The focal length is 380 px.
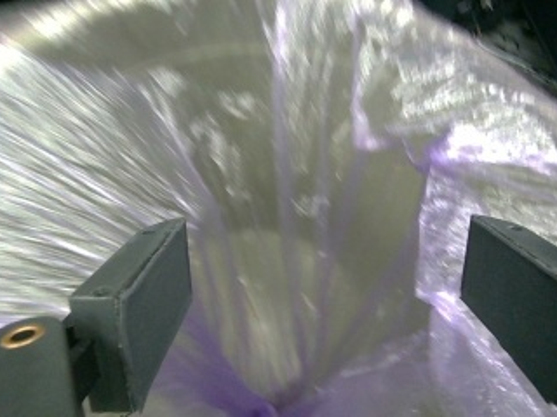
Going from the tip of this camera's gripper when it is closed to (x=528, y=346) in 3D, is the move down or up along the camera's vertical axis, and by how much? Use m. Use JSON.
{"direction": "down", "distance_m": 0.021}

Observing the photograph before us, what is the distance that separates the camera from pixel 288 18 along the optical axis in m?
0.170

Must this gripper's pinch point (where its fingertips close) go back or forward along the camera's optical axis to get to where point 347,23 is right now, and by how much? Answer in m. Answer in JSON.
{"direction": "forward", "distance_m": 0.057}

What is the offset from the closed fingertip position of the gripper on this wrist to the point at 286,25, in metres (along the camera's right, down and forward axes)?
(-0.010, -0.090, 0.060)

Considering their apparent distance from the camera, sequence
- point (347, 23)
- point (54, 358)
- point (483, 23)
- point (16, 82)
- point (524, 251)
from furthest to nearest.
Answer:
point (483, 23)
point (347, 23)
point (16, 82)
point (524, 251)
point (54, 358)

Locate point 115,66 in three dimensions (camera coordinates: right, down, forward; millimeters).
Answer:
(-65, -57, 153)

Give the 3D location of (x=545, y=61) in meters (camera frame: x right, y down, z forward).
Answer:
(1.160, -0.639, 1.584)

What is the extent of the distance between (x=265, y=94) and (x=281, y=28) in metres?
0.031

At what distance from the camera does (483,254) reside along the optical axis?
8.7 cm

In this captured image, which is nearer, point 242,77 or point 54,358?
point 54,358

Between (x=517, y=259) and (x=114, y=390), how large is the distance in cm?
8.1

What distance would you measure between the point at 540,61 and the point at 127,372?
79.44 inches

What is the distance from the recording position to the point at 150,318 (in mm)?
74

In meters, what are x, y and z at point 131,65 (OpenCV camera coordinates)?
(-0.061, -0.059, 0.158)

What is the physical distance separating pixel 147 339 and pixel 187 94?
0.433ft

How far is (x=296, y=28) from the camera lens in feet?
0.565

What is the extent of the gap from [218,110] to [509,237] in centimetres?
14.5

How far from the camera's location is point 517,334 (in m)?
0.076

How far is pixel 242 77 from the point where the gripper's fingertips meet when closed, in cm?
10.5

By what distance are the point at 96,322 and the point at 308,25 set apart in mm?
155

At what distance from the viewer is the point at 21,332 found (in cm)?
6.1

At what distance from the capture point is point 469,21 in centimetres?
151.3

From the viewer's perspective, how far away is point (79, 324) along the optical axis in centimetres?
6.4

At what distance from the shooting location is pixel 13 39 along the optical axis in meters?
0.130

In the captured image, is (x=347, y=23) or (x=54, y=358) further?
(x=347, y=23)

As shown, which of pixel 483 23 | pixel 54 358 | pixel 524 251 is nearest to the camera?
pixel 54 358
